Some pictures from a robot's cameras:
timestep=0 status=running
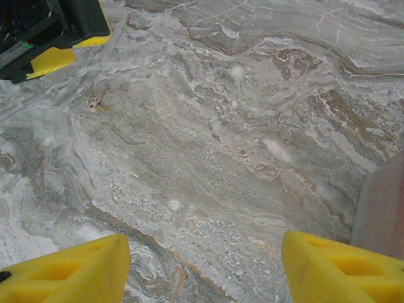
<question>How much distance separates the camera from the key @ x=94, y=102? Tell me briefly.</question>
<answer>The key @ x=94, y=102 sits about 30.6cm away.</answer>
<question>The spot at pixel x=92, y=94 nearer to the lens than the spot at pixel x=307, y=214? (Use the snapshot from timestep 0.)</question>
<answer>no</answer>
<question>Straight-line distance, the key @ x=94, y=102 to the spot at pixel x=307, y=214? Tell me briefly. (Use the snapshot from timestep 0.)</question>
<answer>They're about 27.0cm apart.</answer>
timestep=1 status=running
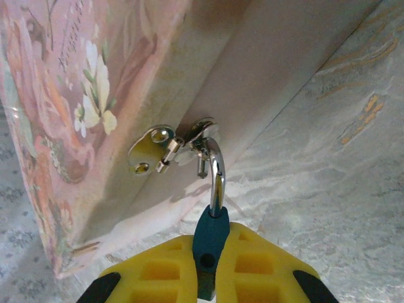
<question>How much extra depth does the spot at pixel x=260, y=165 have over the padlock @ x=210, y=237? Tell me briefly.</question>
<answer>About 5.8cm.</answer>
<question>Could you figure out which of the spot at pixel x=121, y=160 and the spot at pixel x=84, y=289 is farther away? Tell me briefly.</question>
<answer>My answer is the spot at pixel x=84, y=289.</answer>
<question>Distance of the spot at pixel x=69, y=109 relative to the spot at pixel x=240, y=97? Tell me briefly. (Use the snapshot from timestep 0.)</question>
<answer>They're about 21.1cm apart.</answer>
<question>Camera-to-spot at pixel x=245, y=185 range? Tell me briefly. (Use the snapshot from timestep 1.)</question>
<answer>That's 14.7cm.</answer>
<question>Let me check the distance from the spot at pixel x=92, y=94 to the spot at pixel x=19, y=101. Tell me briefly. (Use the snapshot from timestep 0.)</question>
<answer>Just about 10.5cm.</answer>
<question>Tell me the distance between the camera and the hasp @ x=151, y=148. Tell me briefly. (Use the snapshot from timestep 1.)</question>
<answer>The camera is 7.5cm from the hasp @ x=151, y=148.</answer>
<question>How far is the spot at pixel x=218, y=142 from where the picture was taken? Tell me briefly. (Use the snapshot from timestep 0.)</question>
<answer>Its depth is about 25.8cm.</answer>
